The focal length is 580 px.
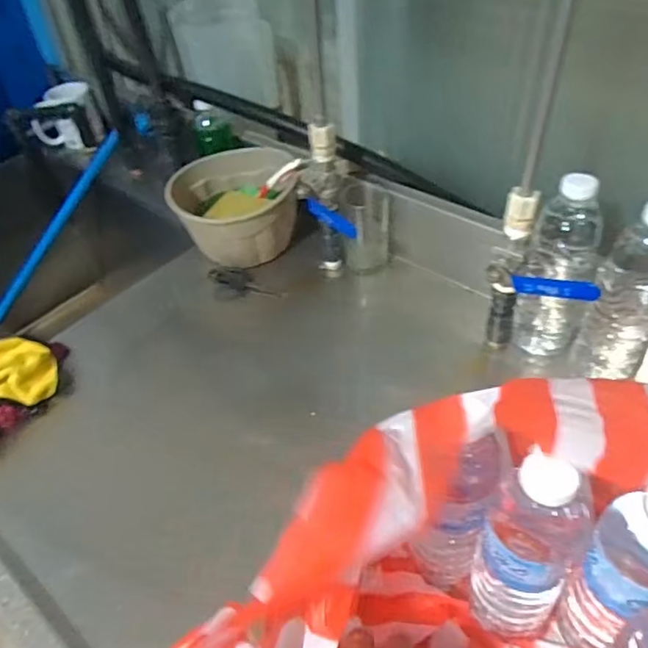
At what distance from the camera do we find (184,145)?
866mm

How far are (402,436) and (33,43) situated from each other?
1195 millimetres

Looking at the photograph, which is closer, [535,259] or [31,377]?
[535,259]

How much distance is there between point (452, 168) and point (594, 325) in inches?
10.76

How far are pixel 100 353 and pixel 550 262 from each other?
0.562 meters

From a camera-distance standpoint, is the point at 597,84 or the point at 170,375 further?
the point at 170,375

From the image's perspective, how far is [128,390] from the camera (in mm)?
782

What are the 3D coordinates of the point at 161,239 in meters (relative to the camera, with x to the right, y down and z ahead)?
(-0.405, -0.211, 1.435)

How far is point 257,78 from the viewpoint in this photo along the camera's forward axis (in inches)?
34.91

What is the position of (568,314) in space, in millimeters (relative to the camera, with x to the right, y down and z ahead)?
(268, -11, 634)

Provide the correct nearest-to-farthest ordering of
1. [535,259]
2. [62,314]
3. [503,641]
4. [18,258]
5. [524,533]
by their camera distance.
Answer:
1. [524,533]
2. [503,641]
3. [535,259]
4. [18,258]
5. [62,314]

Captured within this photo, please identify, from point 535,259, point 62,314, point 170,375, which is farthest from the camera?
point 62,314

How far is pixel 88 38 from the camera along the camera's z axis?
2.952ft

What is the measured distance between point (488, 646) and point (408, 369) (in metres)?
0.472

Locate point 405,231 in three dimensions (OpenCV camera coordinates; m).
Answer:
(0.112, -0.126, 0.789)

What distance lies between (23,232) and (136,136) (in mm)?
344

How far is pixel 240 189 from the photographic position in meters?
0.863

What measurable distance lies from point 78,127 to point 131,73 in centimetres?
24.2

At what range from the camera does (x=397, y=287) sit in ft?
2.738

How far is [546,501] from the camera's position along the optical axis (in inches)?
13.14

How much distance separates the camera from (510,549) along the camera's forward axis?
0.365 m

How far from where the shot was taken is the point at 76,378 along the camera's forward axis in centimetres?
72.6

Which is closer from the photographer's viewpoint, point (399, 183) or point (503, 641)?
point (503, 641)
